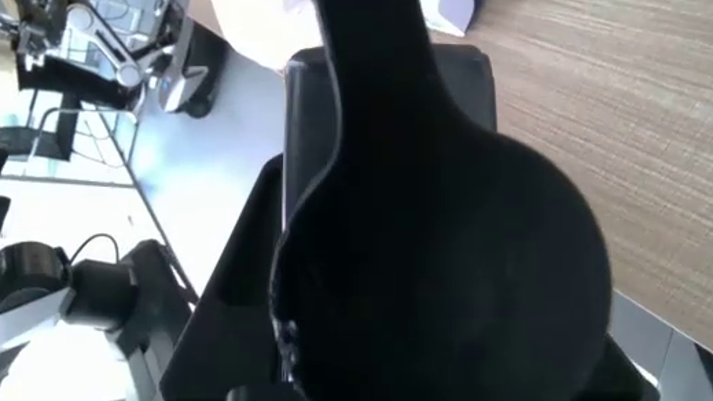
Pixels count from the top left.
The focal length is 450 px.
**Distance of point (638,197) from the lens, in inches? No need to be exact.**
11 in

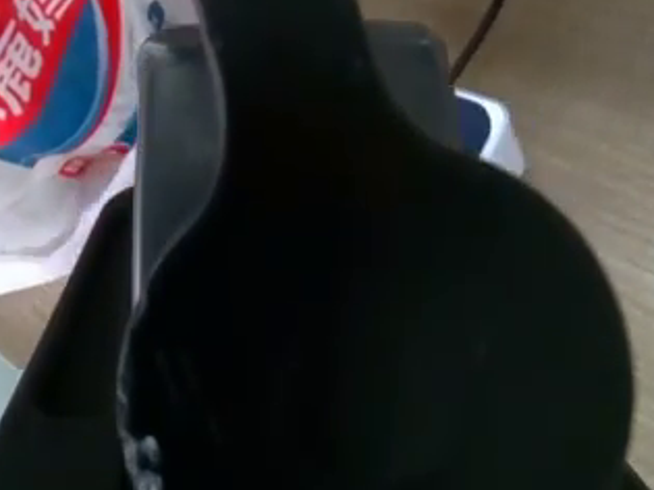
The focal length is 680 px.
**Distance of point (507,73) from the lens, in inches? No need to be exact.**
13 in

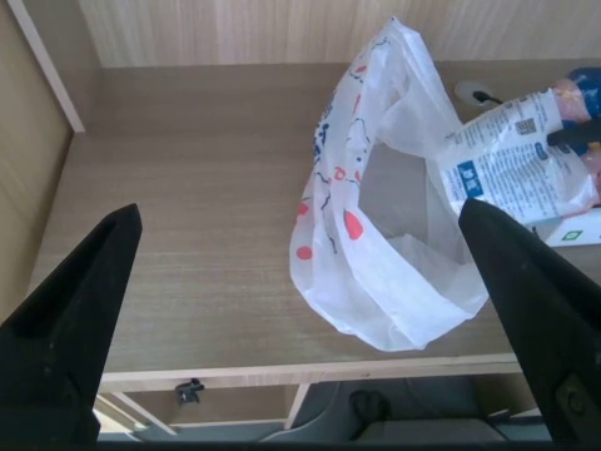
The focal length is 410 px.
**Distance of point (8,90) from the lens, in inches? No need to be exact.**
15 in

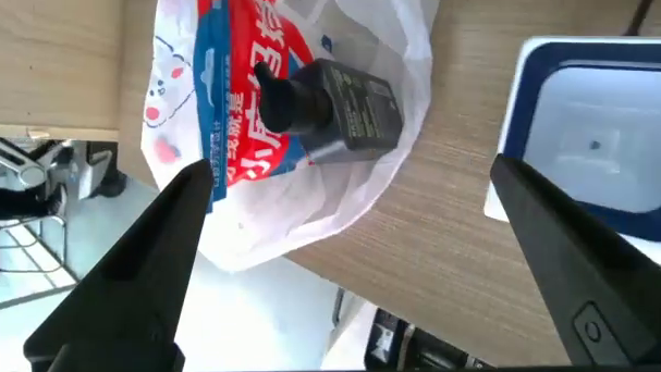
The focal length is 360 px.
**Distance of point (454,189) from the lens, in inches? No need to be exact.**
10 in

